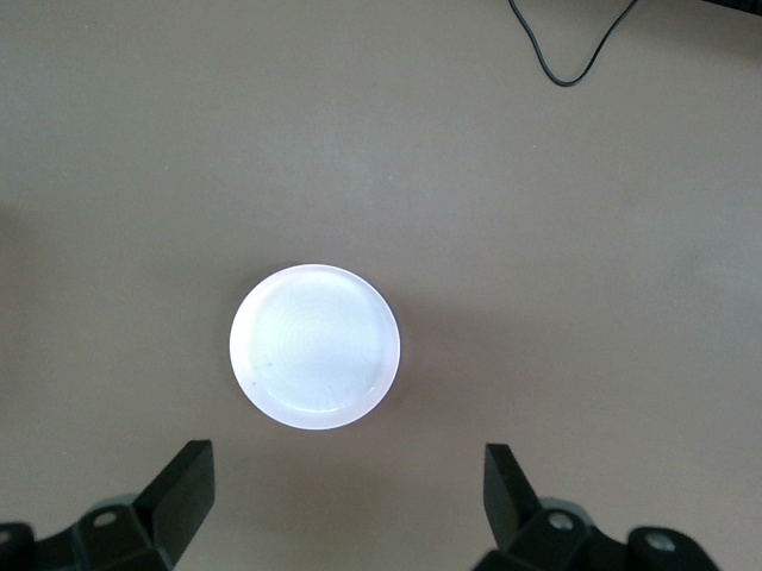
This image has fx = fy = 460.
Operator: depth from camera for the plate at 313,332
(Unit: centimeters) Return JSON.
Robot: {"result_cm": 51.2}
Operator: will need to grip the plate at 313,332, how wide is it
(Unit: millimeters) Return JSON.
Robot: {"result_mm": 185}
